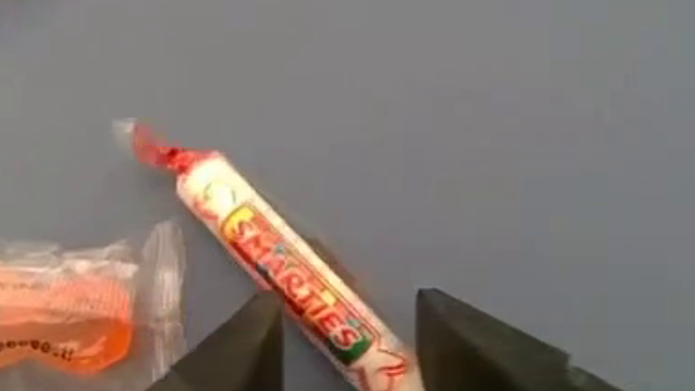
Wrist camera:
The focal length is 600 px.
> When you look at this photo, can you tell me which of the two, the point at (497, 50) or the pink-white stick at (295, 296), is positioned farther away from the camera that took it?
(A) the pink-white stick at (295, 296) (B) the point at (497, 50)
B
> When you look at this photo, can you tell me which of the two, the point at (239, 338) or the point at (133, 189), is positioned farther away from the camera that took it?
(A) the point at (133, 189) (B) the point at (239, 338)
A
> What distance is the point at (168, 116) from the camera at?
(A) 12.9 cm (B) 9.0 cm
A
> What's the as-the-crow-flies distance from the pink-white stick at (295, 296) to the point at (201, 265)?
(A) 1.1 cm (B) 2.1 cm
B
